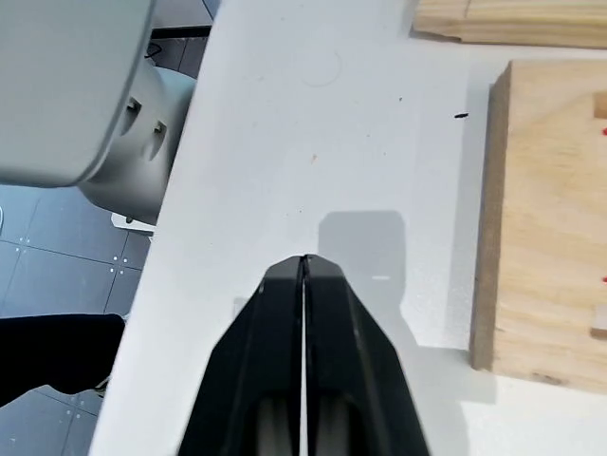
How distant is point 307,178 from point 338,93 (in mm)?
56

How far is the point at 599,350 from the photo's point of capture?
10.3cm

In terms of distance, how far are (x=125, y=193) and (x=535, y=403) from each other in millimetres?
250

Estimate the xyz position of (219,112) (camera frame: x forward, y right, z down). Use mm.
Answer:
(192, -56, -88)

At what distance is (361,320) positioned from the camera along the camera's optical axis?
0.067m

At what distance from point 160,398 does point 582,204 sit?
21.8 centimetres

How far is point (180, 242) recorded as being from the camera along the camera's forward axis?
0.580 ft

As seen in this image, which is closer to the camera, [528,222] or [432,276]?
[528,222]

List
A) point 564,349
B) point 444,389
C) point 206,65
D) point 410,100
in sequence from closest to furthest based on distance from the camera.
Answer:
1. point 564,349
2. point 444,389
3. point 410,100
4. point 206,65

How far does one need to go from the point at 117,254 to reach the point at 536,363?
1171 mm

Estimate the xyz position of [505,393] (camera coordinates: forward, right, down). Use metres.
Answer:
(0.124, 0.088, 0.064)

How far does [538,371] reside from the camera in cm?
10.6

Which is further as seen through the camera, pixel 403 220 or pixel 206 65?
pixel 206 65

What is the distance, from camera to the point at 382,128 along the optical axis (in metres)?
0.163

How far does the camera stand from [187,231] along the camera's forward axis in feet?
0.583

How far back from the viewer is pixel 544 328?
108mm

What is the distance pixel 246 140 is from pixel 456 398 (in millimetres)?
179

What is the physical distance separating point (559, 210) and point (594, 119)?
0.142 ft

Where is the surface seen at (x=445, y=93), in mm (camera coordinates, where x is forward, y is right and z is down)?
(159, 78, -83)

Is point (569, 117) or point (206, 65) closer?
point (569, 117)

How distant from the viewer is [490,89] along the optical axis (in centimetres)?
15.0

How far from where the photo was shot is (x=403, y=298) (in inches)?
5.58

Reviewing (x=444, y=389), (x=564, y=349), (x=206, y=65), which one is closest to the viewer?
(x=564, y=349)
